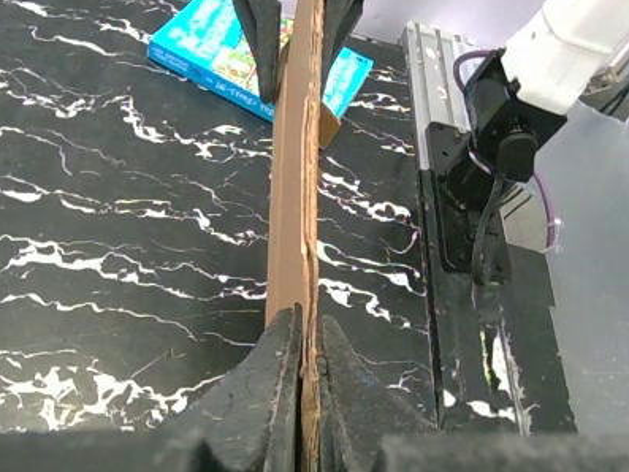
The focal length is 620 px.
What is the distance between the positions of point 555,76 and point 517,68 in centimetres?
3.0

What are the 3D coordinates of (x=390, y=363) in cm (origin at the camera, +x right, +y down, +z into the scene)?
(6.0, 10.1, 48.8)

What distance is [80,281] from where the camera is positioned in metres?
0.451

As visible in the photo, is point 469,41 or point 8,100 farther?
point 469,41

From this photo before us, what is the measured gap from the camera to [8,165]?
0.494 metres

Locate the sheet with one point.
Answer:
[295,168]

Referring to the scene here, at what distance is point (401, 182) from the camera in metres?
0.622

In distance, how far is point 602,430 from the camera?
1.671ft

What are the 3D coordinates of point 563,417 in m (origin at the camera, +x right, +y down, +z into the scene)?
(0.204, 0.149, 0.504)

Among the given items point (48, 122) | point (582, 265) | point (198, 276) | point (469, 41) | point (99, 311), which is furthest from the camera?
point (469, 41)

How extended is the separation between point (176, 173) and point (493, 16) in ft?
1.606

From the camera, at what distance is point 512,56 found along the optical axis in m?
0.505

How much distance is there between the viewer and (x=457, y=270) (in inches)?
22.37

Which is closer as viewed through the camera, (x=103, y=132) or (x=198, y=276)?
(x=198, y=276)

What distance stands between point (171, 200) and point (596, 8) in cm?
35.6

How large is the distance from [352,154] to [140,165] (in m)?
0.209

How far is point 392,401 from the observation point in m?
0.091

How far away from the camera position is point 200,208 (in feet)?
1.723
